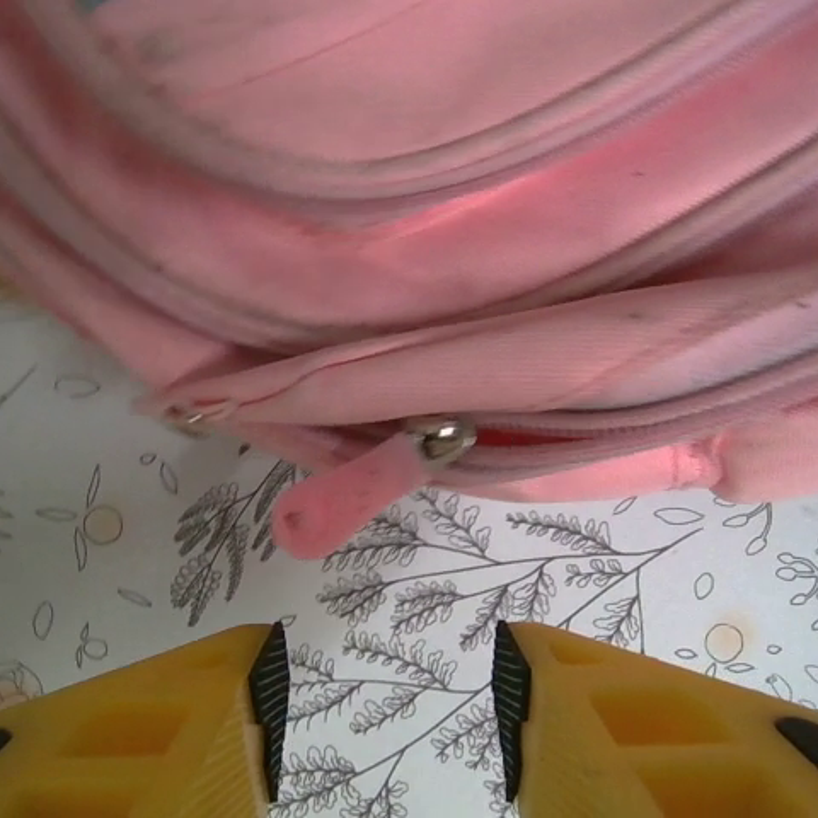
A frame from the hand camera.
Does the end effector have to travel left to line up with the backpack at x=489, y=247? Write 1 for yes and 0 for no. 0
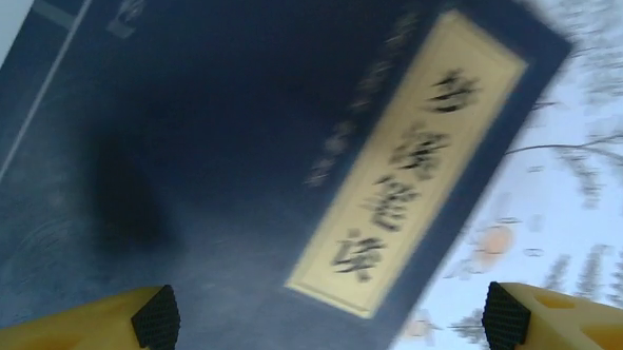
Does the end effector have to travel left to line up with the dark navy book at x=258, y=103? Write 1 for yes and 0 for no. 1
